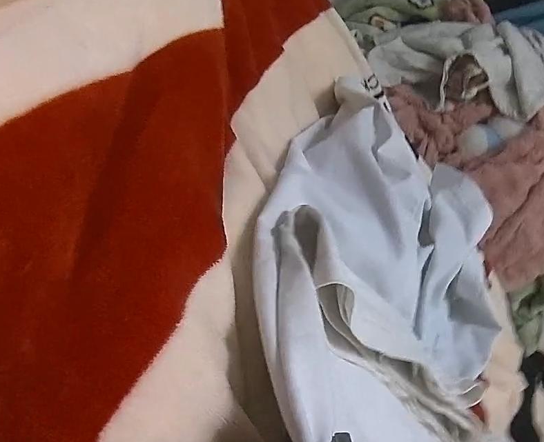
(1) what is distance of the point at [33, 69] to the camera
Solution: roughly 14.7 centimeters
(2) What's the depth of the point at [326, 23] in this frame?
Solution: roughly 48.6 centimeters
(3) Of the point at [264, 32] and the point at [172, 27], which sits deeper in the scene?
Solution: the point at [264, 32]
(4) What depth would a depth sensor at the camera report for the point at [165, 96]?
Solution: roughly 20.1 centimeters
(5) what depth is the point at [385, 68] at
Solution: roughly 116.6 centimeters
